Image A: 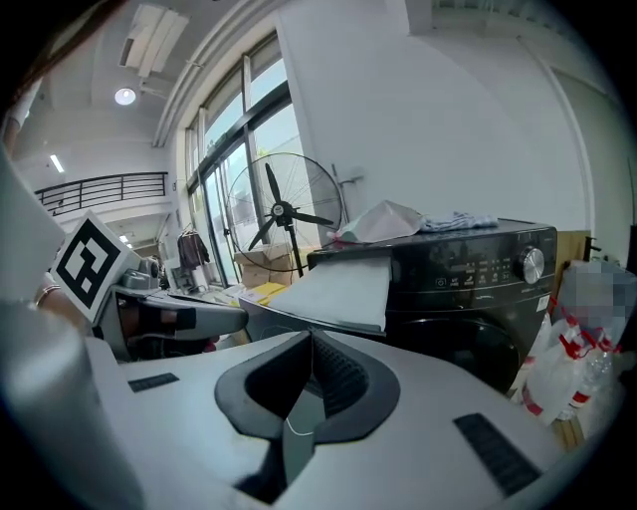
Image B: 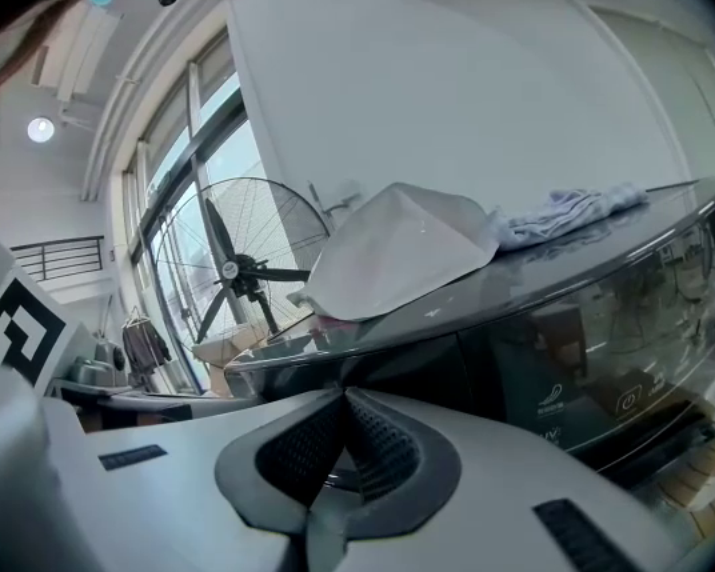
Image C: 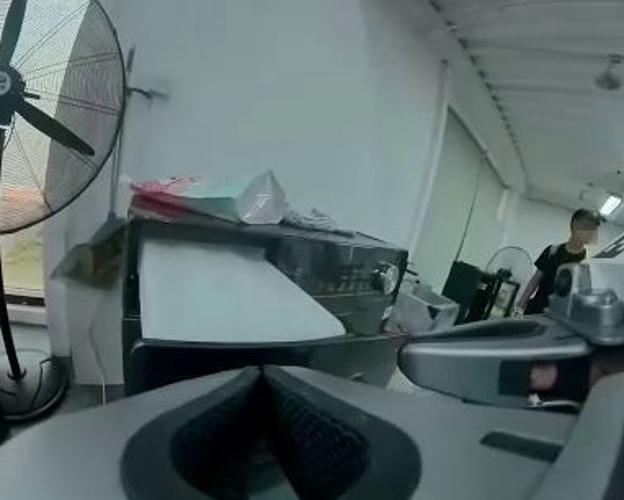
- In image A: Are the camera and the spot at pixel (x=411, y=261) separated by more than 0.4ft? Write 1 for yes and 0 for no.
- 1
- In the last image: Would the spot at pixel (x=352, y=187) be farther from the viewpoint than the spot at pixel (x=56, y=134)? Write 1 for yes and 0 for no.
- 1
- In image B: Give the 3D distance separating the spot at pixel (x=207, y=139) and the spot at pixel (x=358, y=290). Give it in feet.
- 7.1ft
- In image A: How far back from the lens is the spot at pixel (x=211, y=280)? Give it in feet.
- 10.0ft
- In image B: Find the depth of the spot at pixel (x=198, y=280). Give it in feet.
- 5.4ft
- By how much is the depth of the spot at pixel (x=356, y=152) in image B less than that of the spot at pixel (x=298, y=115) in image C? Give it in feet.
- 1.1ft
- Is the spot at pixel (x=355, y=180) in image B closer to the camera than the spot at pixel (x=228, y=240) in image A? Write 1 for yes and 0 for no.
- 1
